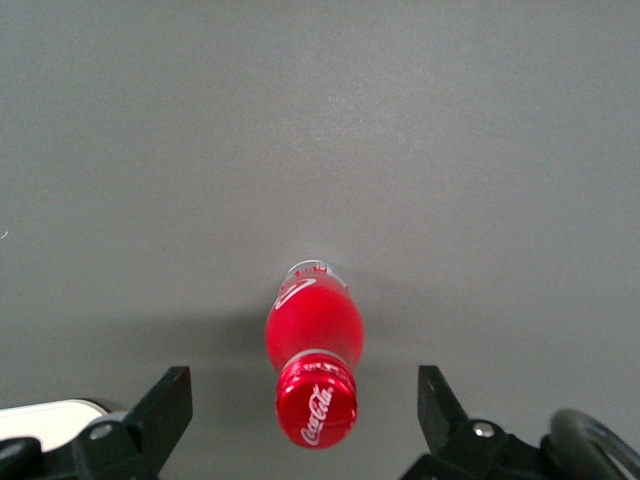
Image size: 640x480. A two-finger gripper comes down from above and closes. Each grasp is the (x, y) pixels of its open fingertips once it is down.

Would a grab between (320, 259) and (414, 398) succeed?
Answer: No

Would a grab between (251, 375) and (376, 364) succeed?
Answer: Yes

